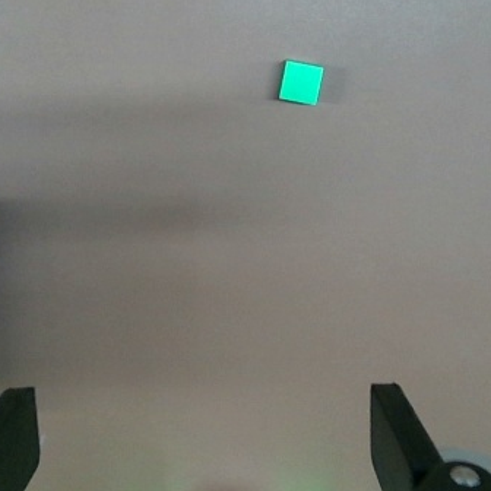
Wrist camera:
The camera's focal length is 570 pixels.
Q1. What width must the gripper clear to close on the green cube near (301, 84)?
A1. approx. 0.035 m

